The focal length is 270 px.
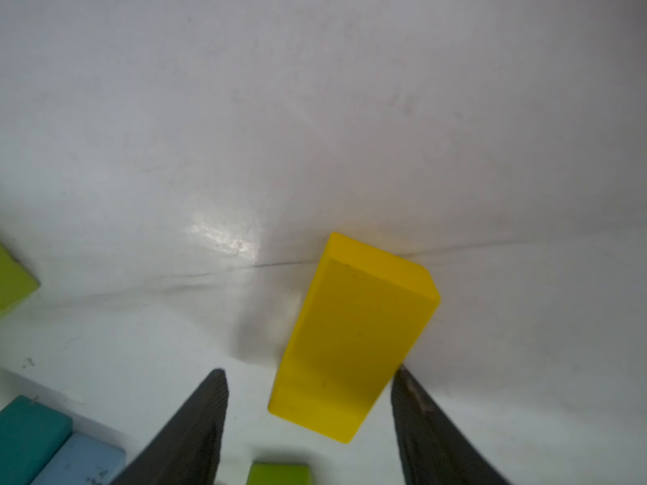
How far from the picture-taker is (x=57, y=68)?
0.066 meters

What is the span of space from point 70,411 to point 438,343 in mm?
177

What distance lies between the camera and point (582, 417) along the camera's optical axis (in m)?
0.098

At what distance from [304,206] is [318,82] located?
0.030 meters

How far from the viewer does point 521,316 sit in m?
0.085

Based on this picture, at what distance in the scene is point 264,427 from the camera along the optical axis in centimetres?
12.0

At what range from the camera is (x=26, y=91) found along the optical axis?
0.069 metres

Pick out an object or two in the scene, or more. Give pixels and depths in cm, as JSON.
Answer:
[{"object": "yellow block", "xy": [352, 336], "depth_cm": 7.8}]

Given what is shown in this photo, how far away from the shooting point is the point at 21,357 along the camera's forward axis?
0.395ft

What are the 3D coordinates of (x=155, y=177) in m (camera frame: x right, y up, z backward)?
(-0.050, 0.018, -0.077)

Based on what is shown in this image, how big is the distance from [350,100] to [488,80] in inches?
1.20

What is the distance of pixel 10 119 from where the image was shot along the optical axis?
0.073m

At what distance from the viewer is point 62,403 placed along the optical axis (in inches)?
5.16

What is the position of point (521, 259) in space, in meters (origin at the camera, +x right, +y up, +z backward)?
(0.054, -0.004, -0.078)

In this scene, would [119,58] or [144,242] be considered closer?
[119,58]

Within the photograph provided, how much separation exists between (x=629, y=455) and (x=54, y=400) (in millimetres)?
241

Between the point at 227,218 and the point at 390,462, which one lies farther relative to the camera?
the point at 390,462

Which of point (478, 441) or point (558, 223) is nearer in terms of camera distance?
point (558, 223)
